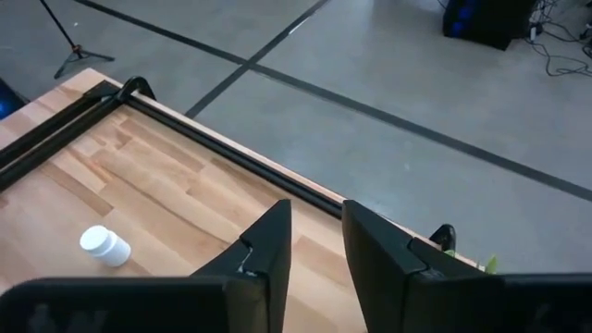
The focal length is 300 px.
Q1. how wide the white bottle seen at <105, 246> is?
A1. ~0.040 meters.

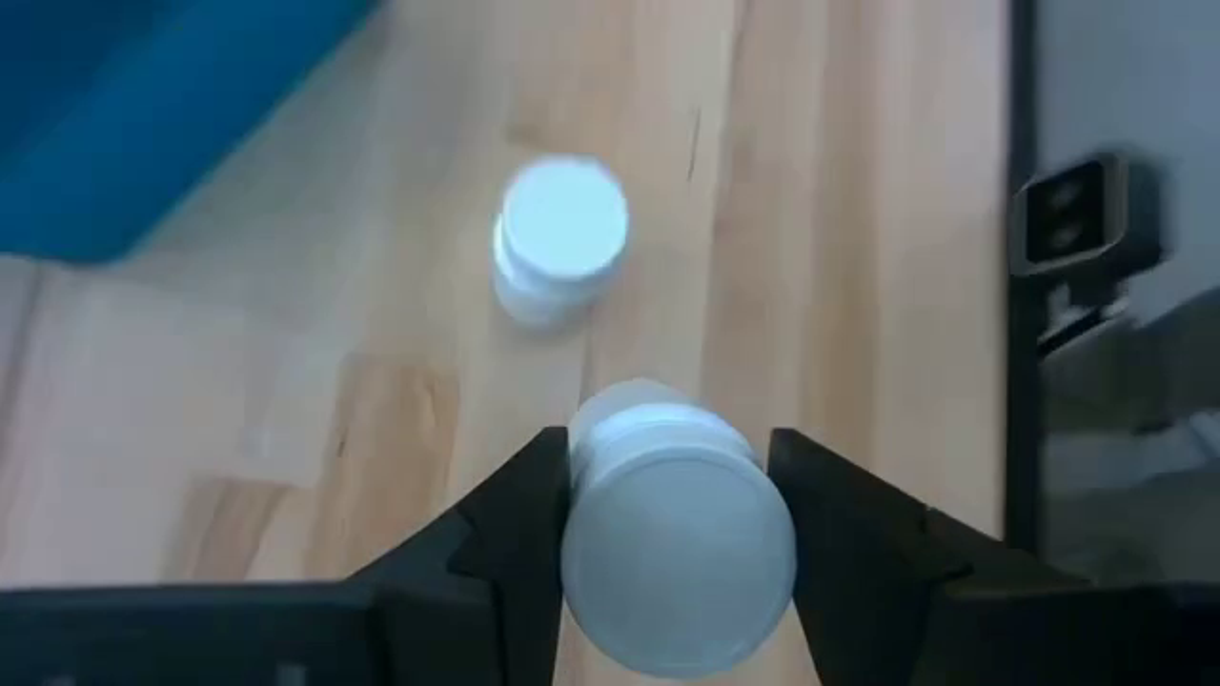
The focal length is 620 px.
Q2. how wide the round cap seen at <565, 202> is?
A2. ~0.037 meters.

